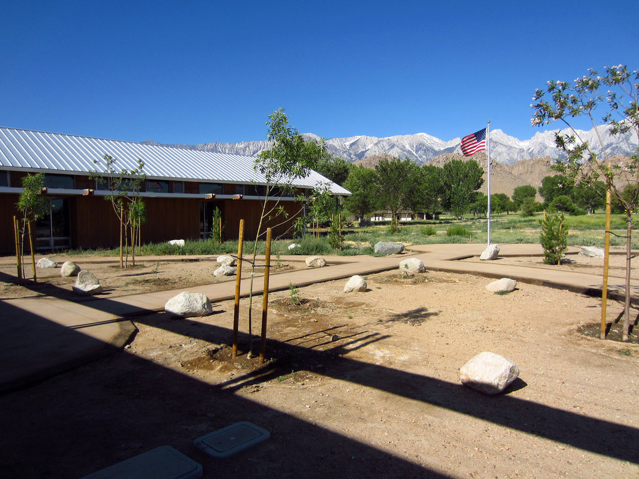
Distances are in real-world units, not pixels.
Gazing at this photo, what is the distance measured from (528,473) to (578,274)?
975cm

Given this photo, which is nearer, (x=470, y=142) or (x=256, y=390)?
(x=256, y=390)

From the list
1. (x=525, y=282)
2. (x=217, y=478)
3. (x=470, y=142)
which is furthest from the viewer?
(x=470, y=142)

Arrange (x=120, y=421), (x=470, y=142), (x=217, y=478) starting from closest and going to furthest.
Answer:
(x=217, y=478) < (x=120, y=421) < (x=470, y=142)

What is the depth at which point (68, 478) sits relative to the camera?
285 centimetres

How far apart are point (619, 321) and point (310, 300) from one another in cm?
532

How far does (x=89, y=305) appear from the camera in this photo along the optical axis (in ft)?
26.1

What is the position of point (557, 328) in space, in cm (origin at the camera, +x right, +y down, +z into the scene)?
(376, 140, 675)

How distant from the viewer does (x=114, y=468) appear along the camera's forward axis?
9.55ft

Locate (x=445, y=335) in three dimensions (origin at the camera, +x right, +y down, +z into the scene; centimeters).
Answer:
(187, 142, 633)

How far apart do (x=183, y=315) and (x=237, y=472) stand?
4.66m

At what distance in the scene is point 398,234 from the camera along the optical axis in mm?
29062

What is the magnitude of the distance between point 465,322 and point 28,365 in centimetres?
610

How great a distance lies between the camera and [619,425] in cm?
373

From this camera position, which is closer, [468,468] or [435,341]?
[468,468]

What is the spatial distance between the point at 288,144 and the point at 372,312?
3709mm

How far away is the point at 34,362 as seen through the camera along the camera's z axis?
4906mm

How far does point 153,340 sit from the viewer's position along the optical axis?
6.03m

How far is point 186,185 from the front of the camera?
76.3 feet

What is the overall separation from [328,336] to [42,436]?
3.70 m

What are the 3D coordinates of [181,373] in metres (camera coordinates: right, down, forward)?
(-1.56, 1.53, 4.85)

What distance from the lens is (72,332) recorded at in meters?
6.12

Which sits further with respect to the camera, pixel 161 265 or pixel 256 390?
pixel 161 265
